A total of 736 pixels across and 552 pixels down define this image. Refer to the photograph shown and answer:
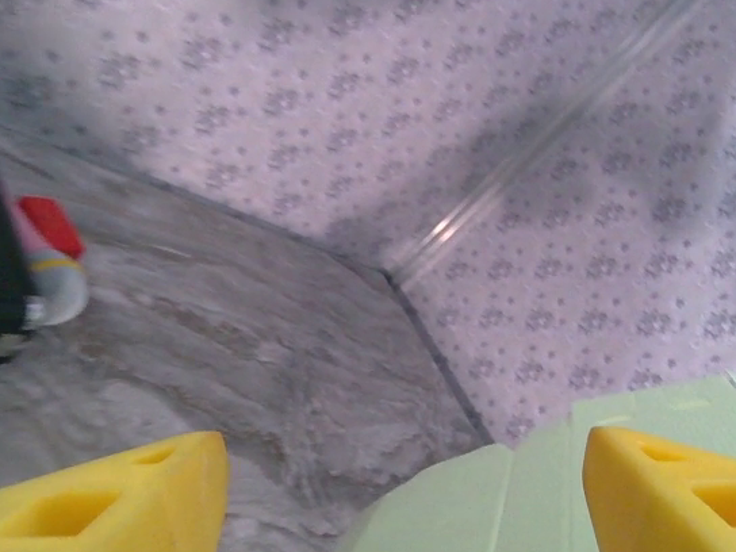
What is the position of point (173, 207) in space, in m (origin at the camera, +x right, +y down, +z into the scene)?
(-0.222, -0.079, 0.617)

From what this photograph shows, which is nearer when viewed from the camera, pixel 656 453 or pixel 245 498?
pixel 656 453

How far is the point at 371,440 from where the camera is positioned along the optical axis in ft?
1.865

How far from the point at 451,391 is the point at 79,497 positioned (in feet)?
2.402

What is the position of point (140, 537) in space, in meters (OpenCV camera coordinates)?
(-0.028, 0.032, 0.068)

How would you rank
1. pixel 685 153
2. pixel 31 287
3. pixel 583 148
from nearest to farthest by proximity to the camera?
pixel 31 287
pixel 685 153
pixel 583 148

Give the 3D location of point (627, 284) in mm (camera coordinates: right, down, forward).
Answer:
(389, 13, 775)

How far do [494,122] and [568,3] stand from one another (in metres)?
0.205

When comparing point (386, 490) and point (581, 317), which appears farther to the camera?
point (581, 317)

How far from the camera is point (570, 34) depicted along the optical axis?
0.792m

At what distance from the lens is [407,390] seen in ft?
2.277

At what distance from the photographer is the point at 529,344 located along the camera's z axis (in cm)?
85.8

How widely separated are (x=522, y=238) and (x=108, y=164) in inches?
25.09

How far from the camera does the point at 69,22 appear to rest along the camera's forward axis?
51.8cm

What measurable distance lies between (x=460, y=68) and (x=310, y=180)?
0.902ft

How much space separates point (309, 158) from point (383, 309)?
0.249 meters

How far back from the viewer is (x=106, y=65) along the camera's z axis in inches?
22.07

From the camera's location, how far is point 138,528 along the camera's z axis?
0.220 ft

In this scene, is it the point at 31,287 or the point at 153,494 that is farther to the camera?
the point at 31,287

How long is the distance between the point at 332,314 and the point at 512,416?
1.200 ft

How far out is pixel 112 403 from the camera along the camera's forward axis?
1.286 ft

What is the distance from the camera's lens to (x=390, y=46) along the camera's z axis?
0.683m

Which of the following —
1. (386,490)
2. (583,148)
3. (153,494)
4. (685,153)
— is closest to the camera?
(153,494)
